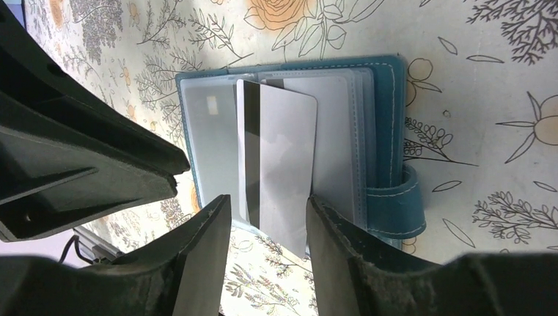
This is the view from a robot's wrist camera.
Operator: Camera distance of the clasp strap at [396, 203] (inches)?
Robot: 4.7 in
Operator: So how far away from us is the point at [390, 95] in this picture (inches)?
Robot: 4.6 in
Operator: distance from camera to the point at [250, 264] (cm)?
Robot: 23.0 cm
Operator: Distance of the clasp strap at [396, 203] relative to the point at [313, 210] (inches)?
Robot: 1.2 in
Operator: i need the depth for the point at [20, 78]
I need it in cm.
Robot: 14.6 cm
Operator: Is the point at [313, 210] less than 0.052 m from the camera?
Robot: no
